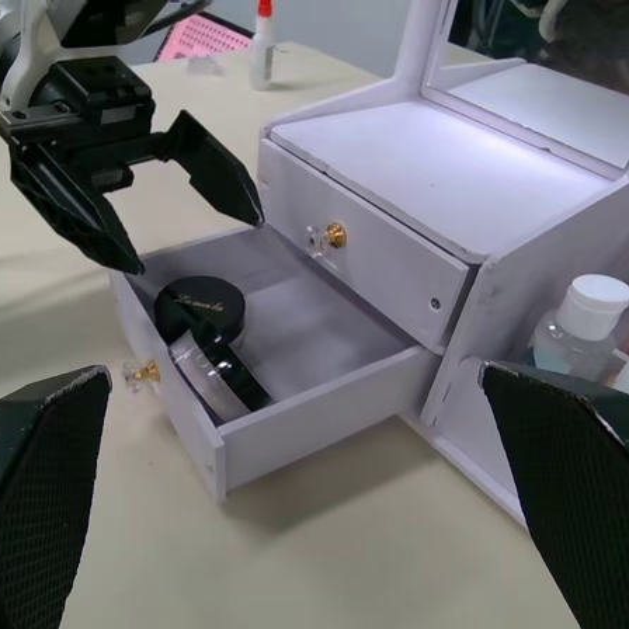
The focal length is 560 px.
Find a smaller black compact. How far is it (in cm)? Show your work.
Position in the image: (194, 301)
Edge pixels: (154, 311), (244, 309)
Size in the image = sqrt((244 - 154)^2 + (311 - 309)^2) = 90 px
Actual size ≈ 5.1 cm
Distance from the camera = focal length * actual size / size in the image = 560 * 5.1 / 90 = 31.7 cm
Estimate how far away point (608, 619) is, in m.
0.070
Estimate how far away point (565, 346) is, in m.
0.245
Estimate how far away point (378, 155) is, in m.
0.305
